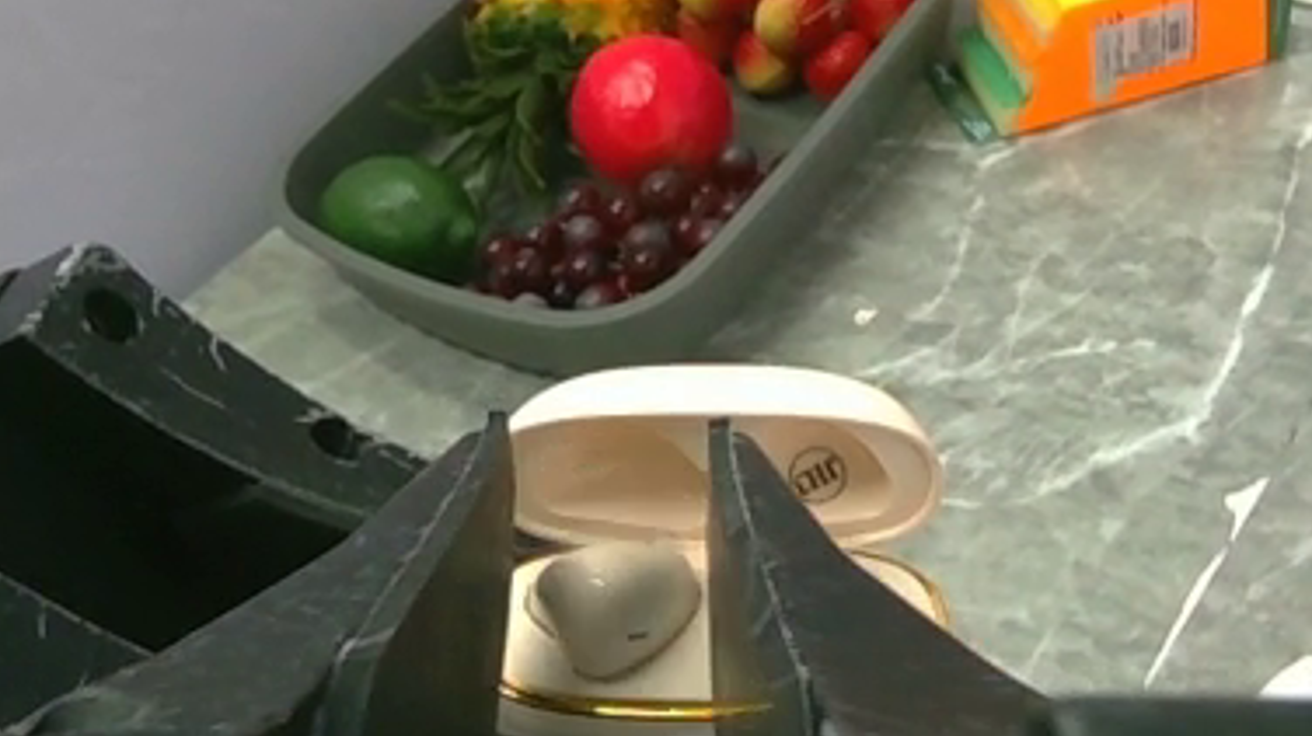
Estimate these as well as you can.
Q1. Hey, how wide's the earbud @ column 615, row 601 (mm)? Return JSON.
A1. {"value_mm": 17}

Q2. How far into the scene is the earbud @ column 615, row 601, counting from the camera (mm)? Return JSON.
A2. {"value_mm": 157}

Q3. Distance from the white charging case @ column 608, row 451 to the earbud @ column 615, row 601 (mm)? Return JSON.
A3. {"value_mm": 17}

